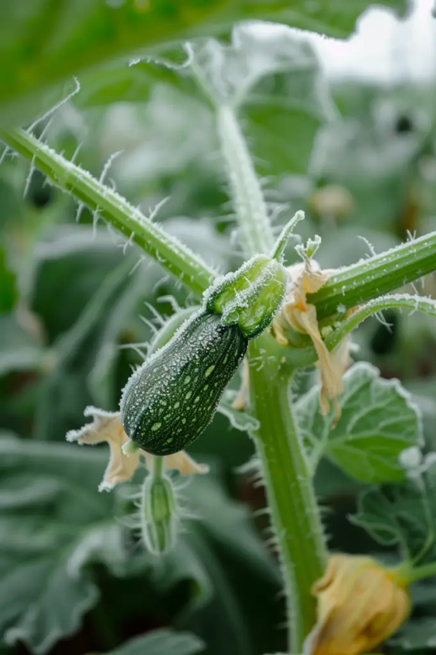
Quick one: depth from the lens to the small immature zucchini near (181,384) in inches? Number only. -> 15.3
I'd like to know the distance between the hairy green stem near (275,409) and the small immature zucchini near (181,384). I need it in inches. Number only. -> 2.6
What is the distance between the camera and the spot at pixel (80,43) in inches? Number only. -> 12.1
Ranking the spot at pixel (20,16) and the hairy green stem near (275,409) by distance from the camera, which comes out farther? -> hairy green stem near (275,409)
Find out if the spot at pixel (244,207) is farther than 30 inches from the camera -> no
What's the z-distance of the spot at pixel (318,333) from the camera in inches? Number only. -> 16.0
